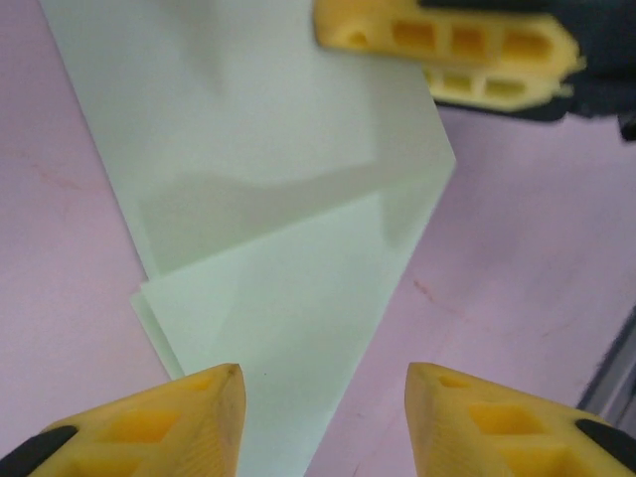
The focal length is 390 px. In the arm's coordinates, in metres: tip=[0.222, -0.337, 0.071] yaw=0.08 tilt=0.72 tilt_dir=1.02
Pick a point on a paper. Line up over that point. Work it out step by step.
Paper: at (233, 224)
Where the gripper would land: (257, 350)
Offset right in the image ≈ -0.013 m
Offset up in the image ≈ 0.043 m
Image right, in the arm's axes = (cos(yaw), sin(yaw)) = (cos(0.08), sin(0.08)) = (0.997, 0.080)
Image up, in the arm's axes = (-sin(yaw), cos(yaw)) = (-0.080, 0.997)
Move = offset right × image right + offset up × image up = -0.013 × (0.997, 0.080) + 0.043 × (-0.080, 0.997) = (-0.016, 0.042) m
New position = tip + move = (0.222, -0.337) + (-0.016, 0.042) = (0.206, -0.295) m
Length of the move = √((-0.016)² + 0.042²) = 0.045 m
Already lined up (within 0.02 m)? 0.045 ≥ 0.02, so no
